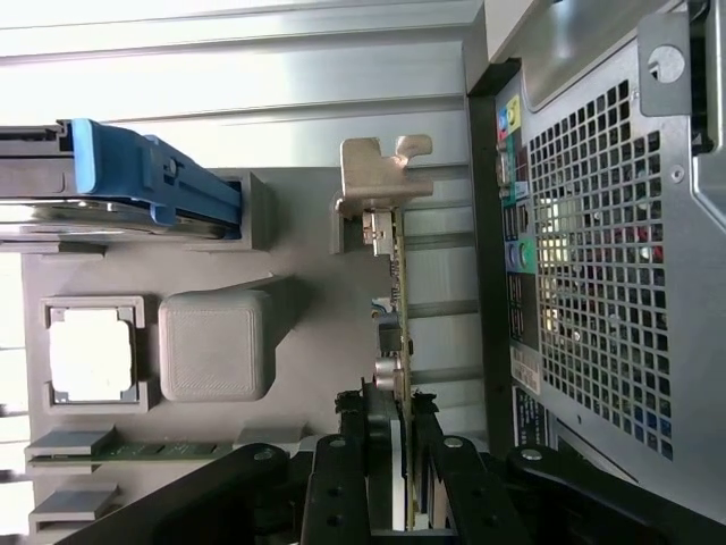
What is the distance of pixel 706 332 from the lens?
0.108 metres

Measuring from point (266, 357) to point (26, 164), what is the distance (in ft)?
0.244

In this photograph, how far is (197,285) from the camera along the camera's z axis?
0.838 ft

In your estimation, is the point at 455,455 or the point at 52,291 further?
the point at 52,291

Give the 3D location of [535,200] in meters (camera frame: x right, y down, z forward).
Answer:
(0.079, -0.035, 0.203)

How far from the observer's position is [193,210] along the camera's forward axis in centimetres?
15.5

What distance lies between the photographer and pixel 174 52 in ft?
0.837

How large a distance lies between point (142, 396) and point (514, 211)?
0.224 m

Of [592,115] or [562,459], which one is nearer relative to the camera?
[562,459]

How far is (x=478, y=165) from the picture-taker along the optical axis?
0.795 feet

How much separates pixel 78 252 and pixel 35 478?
141mm

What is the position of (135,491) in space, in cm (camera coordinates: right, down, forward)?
(-13.2, 12.5, 25.9)

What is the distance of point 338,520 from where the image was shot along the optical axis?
3.01 inches

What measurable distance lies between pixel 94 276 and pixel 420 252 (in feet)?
0.616

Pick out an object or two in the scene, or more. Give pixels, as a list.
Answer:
- gpu (396, 285)

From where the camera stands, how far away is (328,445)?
0.106 metres

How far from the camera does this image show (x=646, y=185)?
0.126m

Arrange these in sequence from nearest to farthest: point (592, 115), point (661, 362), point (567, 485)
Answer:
point (567, 485) < point (661, 362) < point (592, 115)
